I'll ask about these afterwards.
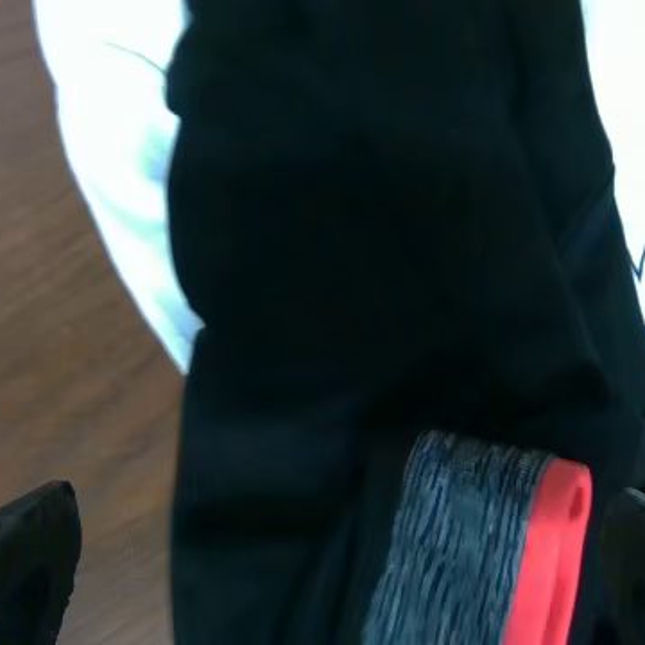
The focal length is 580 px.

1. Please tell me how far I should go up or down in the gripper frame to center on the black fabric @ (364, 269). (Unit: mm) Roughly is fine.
Up by 3 mm
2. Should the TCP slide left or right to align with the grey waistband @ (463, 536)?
Right
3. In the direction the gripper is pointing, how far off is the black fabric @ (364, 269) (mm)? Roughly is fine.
120 mm
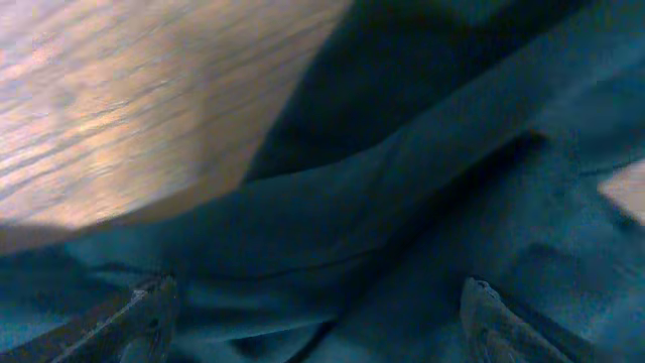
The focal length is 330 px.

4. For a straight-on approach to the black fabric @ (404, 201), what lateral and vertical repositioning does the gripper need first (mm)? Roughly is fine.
Right by 28 mm and up by 20 mm
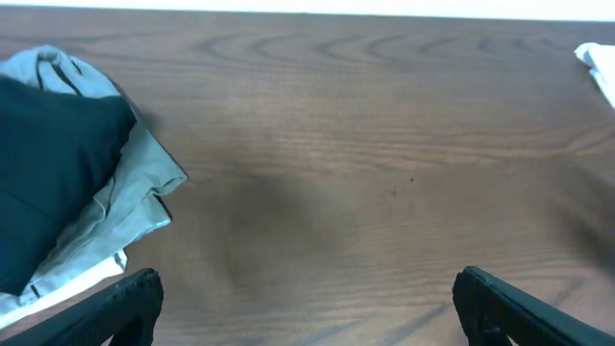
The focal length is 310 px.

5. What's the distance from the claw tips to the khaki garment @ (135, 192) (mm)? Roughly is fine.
314 mm
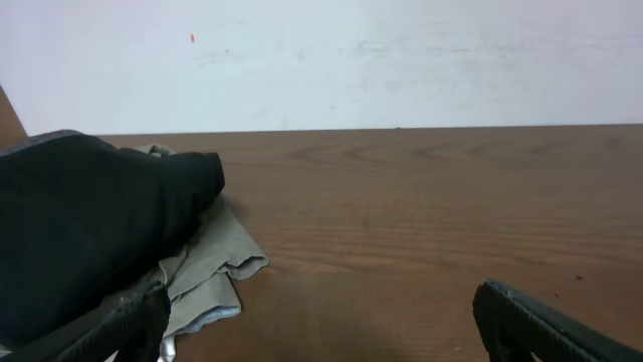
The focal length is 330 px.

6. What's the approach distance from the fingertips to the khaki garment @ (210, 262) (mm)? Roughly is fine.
160 mm
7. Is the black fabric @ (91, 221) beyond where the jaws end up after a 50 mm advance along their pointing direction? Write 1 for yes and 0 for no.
1
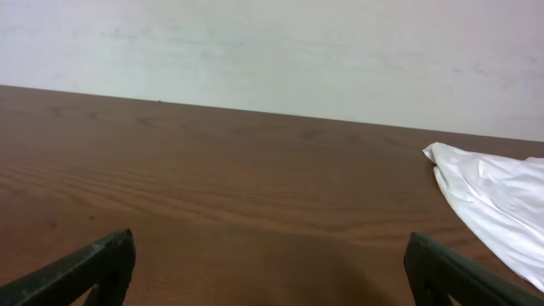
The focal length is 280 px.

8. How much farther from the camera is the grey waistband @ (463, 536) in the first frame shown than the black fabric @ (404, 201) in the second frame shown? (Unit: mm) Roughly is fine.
35 mm
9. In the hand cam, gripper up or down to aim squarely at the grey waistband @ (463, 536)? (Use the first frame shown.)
Down
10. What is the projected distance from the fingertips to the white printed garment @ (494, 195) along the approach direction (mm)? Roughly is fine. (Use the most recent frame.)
255 mm
